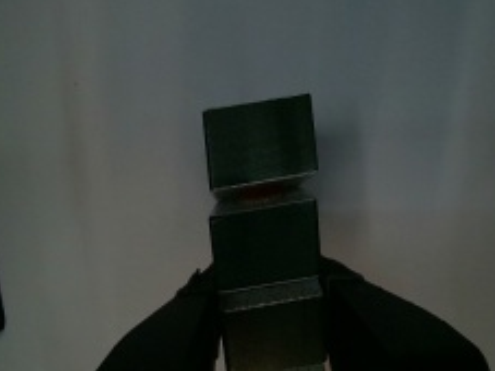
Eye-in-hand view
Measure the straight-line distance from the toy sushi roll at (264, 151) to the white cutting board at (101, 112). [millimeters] Straight line: 110 mm.
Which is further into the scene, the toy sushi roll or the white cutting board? I think the white cutting board.
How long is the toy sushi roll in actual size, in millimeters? 33 mm or so.
